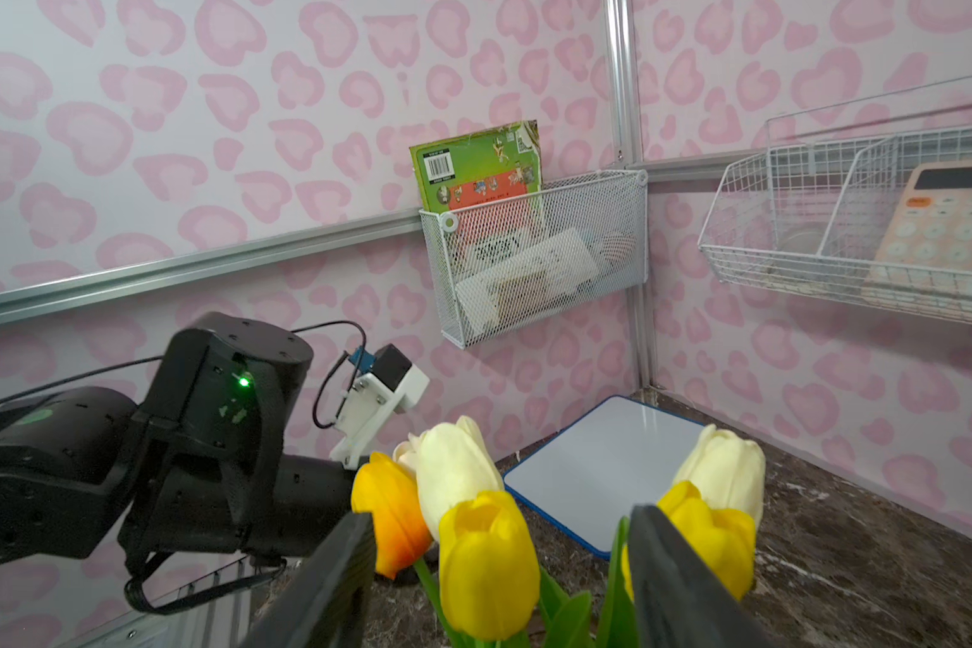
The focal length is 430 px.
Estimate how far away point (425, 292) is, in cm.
66.1
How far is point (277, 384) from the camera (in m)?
0.231
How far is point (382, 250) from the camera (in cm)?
62.2
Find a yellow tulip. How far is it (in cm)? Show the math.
Pixel: (487, 554)
Edge pixels: (440, 566), (538, 566)
Size in the image = 538 − 440 = 98 px
True size ≈ 3.2 cm
Distance = focal length × true size / size in the image = 430 × 3.2 / 98 = 14.0 cm
